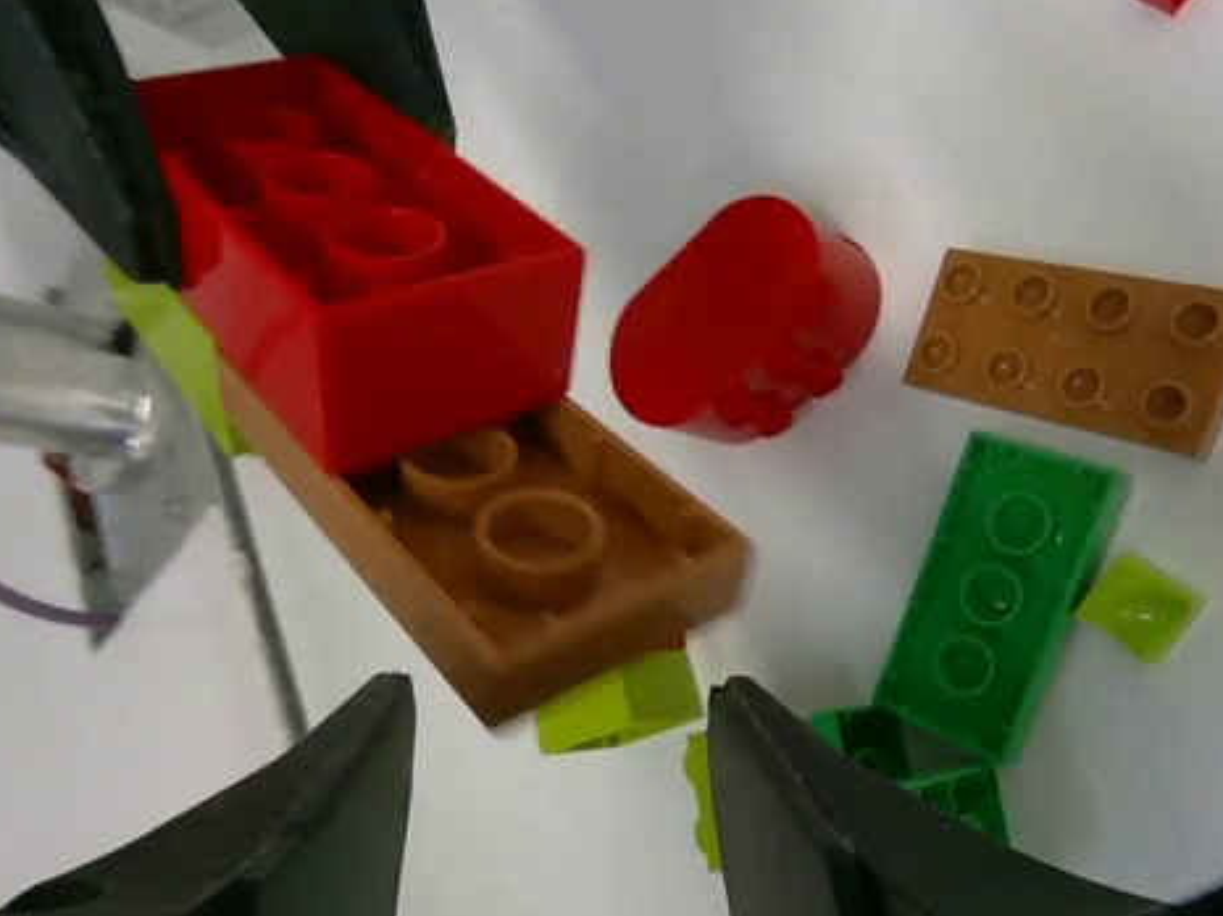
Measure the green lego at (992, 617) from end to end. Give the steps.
Real size ≈ 6.2 cm
Opposite edges: (949, 735), (1052, 454)
Size in pixels = √((1052 − 949)² + (735 − 454)²) = 299 px
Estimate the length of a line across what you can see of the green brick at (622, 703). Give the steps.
Real size ≈ 4.3 cm
Opposite edges: (541, 731), (695, 680)
Size in pixels = √((695 − 541)² + (731 − 680)²) = 162 px
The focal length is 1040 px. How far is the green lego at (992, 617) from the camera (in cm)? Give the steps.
Depth = focal length × real size ÷ size in pixels = 1040 × 6.2 ÷ 299 = 21.6 cm
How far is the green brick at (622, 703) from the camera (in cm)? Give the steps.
Depth = focal length × real size ÷ size in pixels = 1040 × 4.3 ÷ 162 = 27.6 cm
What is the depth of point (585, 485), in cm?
11.3
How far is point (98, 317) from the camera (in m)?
0.485
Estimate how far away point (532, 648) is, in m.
0.094
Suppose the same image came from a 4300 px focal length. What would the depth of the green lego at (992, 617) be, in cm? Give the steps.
Depth = focal length × real size ÷ size in pixels = 4300 × 6.2 ÷ 299 = 89.2 cm
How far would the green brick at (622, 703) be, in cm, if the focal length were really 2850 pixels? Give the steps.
Depth = focal length × real size ÷ size in pixels = 2850 × 4.3 ÷ 162 = 75.6 cm
